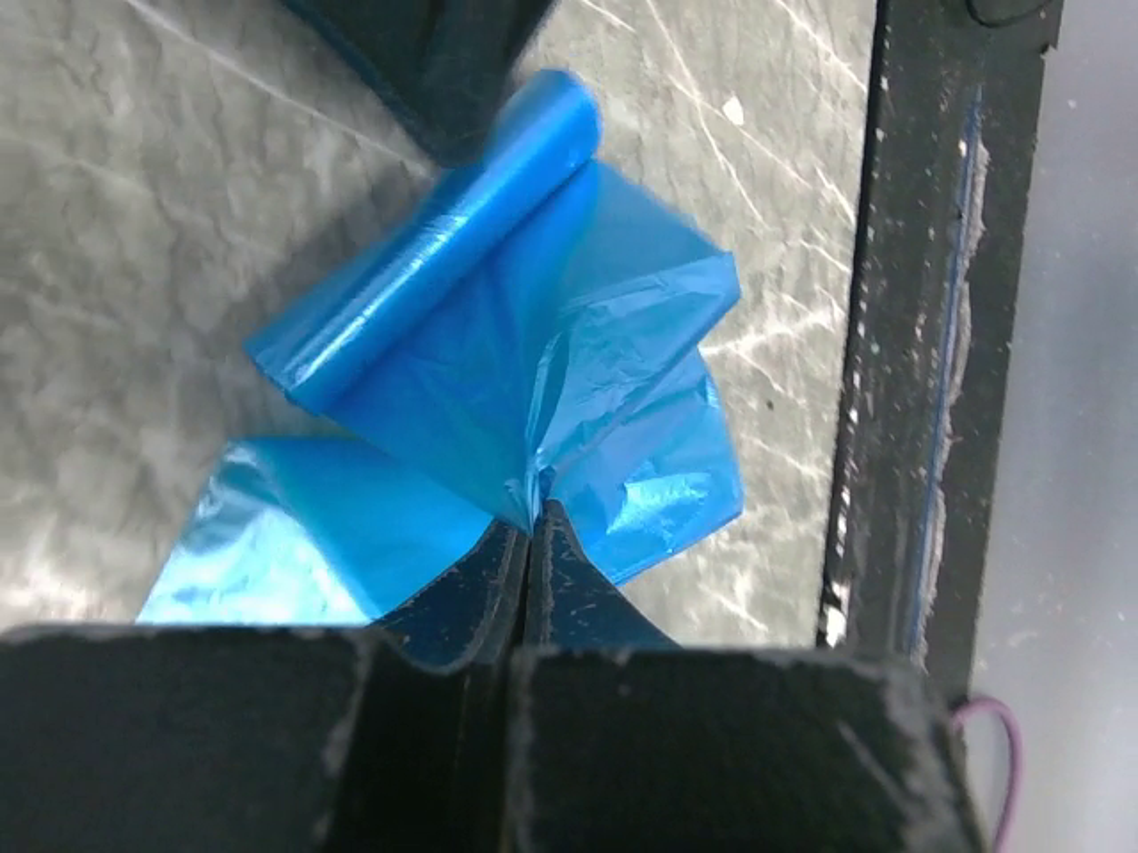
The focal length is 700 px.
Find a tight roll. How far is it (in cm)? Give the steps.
Position in the image: (427, 240)
Edges: (277, 384), (591, 94)
Size in pixels = sqrt((591 - 277)^2 + (384 - 94)^2) = 427 px
Real size: about 11.7 cm
Distance from the camera = focal length * real size / size in pixels = 700 * 11.7 / 427 = 19.2 cm
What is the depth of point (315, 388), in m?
0.17
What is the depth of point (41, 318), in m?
0.17
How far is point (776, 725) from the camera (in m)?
0.03
